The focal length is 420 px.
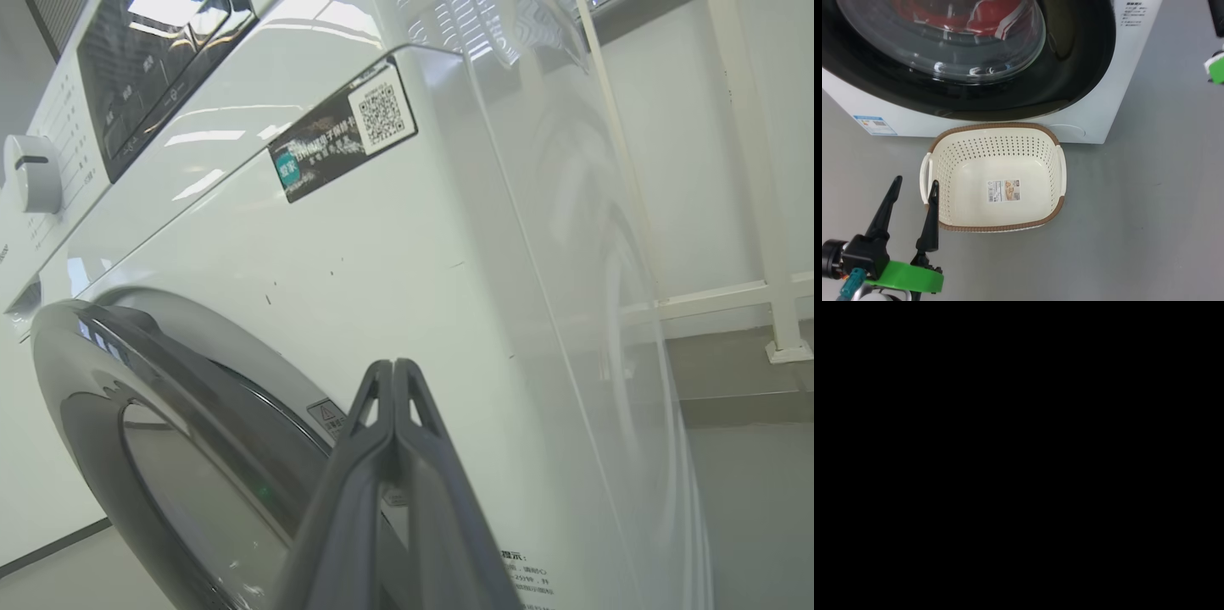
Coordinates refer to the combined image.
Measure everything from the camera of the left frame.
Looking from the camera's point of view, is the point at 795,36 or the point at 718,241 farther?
the point at 718,241

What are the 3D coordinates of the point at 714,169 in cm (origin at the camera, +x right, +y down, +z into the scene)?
(49.0, -21.8, 68.2)

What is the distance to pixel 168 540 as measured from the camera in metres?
0.42

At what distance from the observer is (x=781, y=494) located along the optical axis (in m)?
0.59

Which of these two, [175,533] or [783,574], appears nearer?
[175,533]

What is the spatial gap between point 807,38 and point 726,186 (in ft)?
0.72

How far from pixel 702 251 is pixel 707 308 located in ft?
0.33

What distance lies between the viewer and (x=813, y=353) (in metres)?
0.73

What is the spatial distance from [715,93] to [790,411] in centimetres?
51.3

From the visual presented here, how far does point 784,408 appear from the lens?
68.3cm

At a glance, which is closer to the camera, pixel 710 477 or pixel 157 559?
pixel 157 559

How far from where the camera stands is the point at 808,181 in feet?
2.15

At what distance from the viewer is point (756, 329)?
31.25 inches

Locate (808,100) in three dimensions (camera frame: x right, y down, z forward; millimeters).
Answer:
(586, -299, 613)

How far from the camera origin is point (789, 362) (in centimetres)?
72.4

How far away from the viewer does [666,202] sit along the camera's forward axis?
0.73m

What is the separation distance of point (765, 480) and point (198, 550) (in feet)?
2.51
